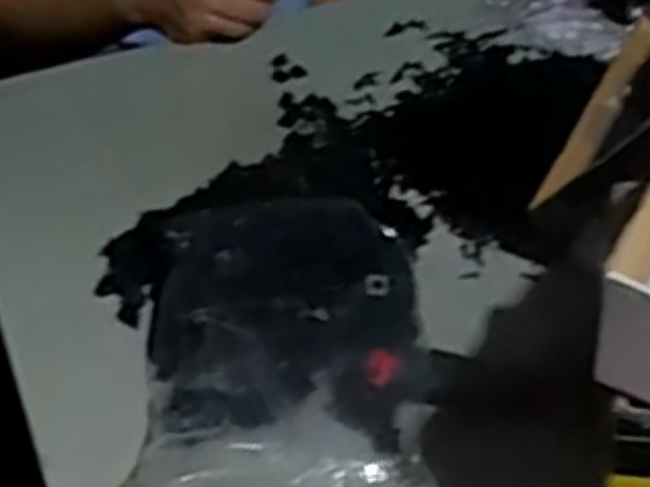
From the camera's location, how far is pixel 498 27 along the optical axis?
1011 mm

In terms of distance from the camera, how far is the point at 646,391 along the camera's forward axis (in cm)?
48.9

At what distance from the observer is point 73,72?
3.262 ft

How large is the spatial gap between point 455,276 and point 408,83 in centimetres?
23.8

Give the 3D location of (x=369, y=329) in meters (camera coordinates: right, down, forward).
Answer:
(0.028, 0.054, 0.715)

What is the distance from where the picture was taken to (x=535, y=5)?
1026 mm

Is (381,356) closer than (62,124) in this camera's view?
Yes

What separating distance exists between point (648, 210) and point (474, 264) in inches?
11.73

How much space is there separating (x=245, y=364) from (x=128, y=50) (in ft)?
1.340

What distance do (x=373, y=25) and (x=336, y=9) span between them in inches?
1.80

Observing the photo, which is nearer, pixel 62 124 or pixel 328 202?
pixel 328 202

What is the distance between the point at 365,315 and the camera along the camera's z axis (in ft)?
2.359

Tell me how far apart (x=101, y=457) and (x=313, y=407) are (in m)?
0.126

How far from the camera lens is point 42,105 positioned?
1.012 meters

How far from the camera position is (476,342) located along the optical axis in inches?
29.01

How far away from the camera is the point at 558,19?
1008mm

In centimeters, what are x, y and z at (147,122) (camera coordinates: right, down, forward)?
(-15.1, -10.4, 102.2)

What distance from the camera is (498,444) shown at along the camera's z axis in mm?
659

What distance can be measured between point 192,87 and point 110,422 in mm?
377

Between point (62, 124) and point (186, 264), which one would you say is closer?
point (186, 264)

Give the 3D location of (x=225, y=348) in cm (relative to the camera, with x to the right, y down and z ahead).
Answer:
(-6.0, 6.4, 70.5)
